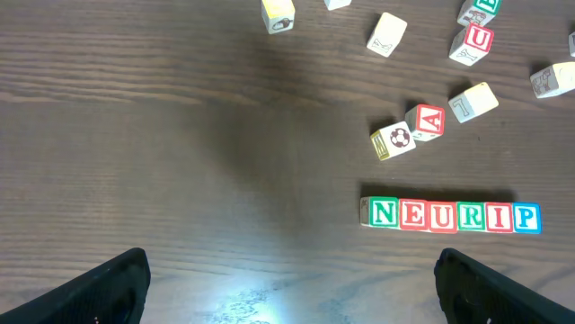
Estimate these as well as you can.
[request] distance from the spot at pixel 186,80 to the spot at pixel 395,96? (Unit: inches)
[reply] Around 9.4 inches
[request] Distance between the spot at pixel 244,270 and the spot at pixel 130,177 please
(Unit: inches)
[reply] Around 6.0 inches
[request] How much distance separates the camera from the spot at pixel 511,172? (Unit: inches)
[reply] Around 13.2 inches
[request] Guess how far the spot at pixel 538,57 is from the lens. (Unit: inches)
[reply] Around 14.3 inches
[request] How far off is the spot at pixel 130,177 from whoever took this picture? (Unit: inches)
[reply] Around 11.9 inches
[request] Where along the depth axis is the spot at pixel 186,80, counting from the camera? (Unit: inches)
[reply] Around 12.8 inches
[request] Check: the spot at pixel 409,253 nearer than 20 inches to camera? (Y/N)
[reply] Y
